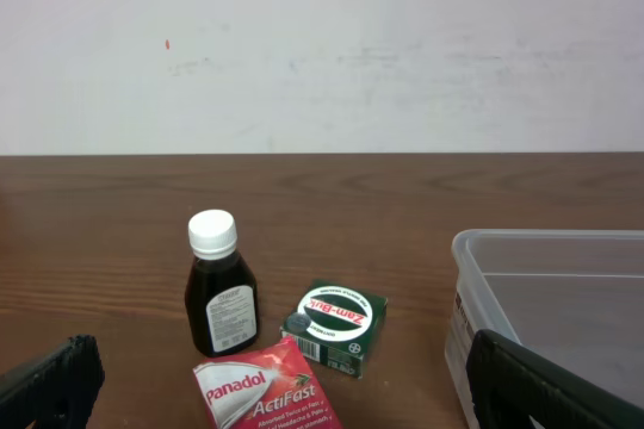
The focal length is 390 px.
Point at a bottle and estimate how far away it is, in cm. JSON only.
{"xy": [220, 293], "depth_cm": 25.8}
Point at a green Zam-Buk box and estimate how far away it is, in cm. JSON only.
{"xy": [334, 323], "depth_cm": 28.2}
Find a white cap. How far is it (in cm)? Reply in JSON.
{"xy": [212, 231], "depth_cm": 24.3}
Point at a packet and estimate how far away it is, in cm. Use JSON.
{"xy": [262, 392], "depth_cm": 22.7}
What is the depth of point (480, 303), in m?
0.203
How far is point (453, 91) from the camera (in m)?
0.545
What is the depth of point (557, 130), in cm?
56.3
